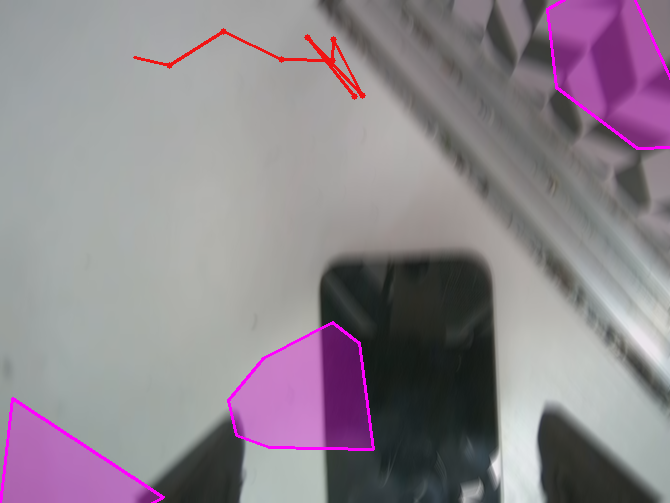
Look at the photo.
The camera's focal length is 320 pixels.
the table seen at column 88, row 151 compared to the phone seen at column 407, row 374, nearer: The phone
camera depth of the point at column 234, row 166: 15.6 centimetres
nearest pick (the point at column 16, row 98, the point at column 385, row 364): The point at column 385, row 364
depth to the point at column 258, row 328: 14.8 centimetres
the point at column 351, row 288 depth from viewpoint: 13.7 centimetres
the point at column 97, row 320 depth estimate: 16.5 centimetres
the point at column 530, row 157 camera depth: 15.1 centimetres
